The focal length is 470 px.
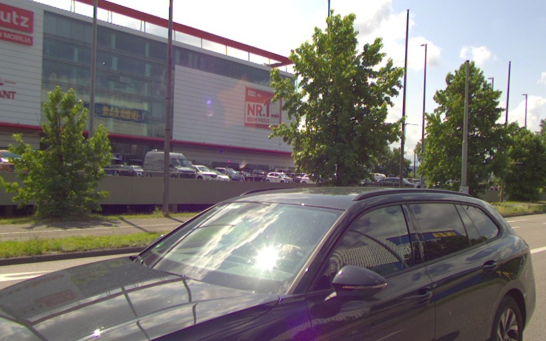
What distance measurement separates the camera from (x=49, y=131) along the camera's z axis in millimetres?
14748

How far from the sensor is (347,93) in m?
23.6

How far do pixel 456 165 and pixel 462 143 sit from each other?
2.99 metres

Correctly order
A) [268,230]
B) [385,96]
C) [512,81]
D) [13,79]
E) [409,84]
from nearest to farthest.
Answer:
[268,230]
[385,96]
[409,84]
[512,81]
[13,79]

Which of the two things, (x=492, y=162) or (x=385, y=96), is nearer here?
(x=385, y=96)

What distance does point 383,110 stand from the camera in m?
22.1

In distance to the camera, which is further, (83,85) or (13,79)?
(83,85)

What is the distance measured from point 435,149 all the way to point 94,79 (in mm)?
25988

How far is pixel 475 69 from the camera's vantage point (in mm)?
36477

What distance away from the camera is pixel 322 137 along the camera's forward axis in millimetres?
26064

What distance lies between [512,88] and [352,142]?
22.9 m

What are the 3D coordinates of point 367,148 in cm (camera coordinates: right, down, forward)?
(474, -105, 2421)

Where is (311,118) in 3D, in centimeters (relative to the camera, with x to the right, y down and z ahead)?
(198, -266, 2501)

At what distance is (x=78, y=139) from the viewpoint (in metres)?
15.3

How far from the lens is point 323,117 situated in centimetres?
2432

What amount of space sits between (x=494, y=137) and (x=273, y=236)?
119ft

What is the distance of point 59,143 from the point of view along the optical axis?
14749 mm

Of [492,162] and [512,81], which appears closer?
[492,162]

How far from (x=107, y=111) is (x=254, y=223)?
78.8 metres

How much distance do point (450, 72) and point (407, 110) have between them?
1072 centimetres

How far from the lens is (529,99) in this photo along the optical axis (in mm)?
66533

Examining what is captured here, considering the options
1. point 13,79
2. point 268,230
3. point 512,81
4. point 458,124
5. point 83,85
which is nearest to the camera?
point 268,230

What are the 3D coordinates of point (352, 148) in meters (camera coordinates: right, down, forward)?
(3.87, -1.03, 23.30)
